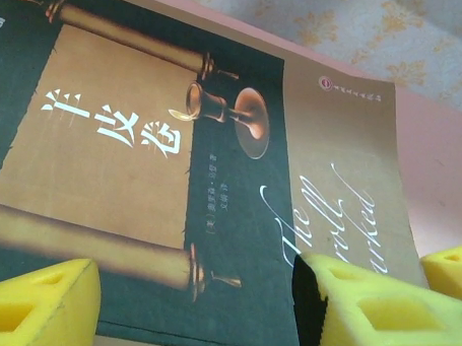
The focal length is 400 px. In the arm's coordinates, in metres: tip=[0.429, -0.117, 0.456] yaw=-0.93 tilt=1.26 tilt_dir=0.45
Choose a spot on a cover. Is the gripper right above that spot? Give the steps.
Cover: pixel (127, 137)
Spot straight below the gripper: (138, 320)
Offset right in the image ≈ -0.013 m
Offset up in the image ≈ 0.065 m
Image right, in the arm's axes = (cos(yaw), sin(yaw)) = (cos(-0.93), sin(-0.93)) = (0.598, -0.802)
Image up, in the arm's axes = (-sin(yaw), cos(yaw)) = (0.802, 0.598)
Move = offset right × image right + offset up × image up = -0.013 × (0.598, -0.802) + 0.065 × (0.802, 0.598) = (0.044, 0.049) m
New position = tip + move = (0.429, -0.117) + (0.044, 0.049) = (0.473, -0.068) m
Distance to move = √(0.044² + 0.049²) = 0.066 m
Lined up (within 0.02 m)? 0.066 ≥ 0.02, so no
